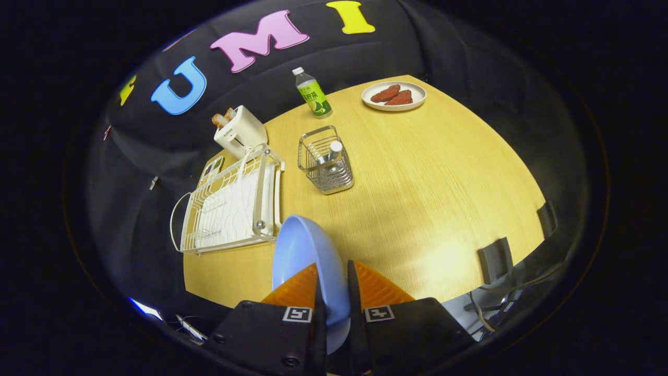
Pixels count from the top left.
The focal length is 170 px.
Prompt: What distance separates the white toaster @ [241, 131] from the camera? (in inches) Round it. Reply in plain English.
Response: In this image, the depth of the white toaster @ [241, 131] is roughly 17 in.

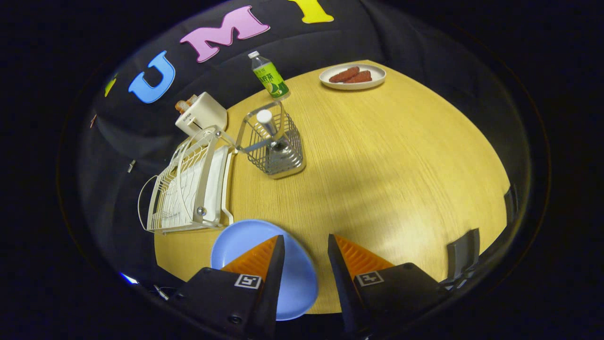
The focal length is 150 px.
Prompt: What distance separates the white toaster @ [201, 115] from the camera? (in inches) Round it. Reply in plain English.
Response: In this image, the depth of the white toaster @ [201, 115] is roughly 14 in.

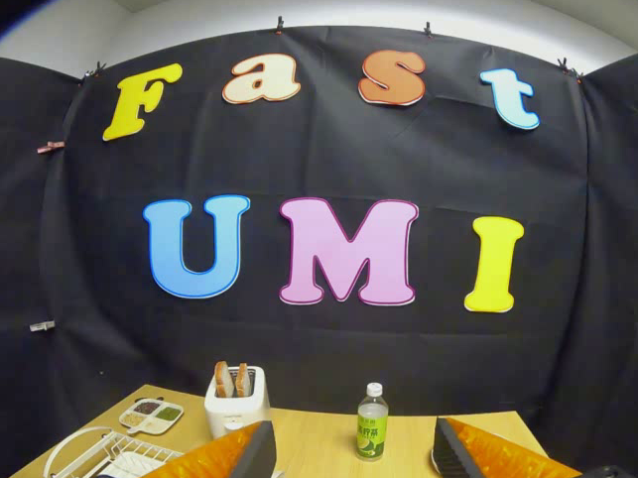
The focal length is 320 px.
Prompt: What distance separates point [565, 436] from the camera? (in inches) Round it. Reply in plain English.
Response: In this image, the depth of point [565, 436] is roughly 25 in.

